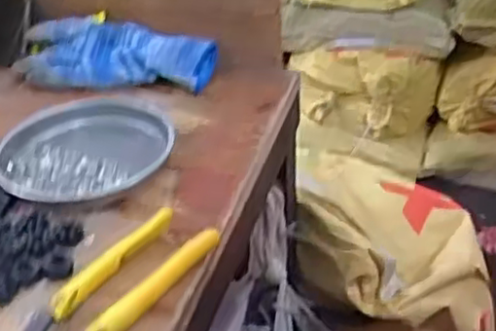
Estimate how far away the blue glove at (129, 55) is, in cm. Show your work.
Edge pixels: (17, 61), (216, 68)
True size ≈ 18.2 cm
Size in pixels = √((216 - 17)² + (68 - 61)²) = 199 px
Focal length ≈ 690 px
Depth = focal length × true size / size in pixels = 690 × 18.2 / 199 = 63.1 cm
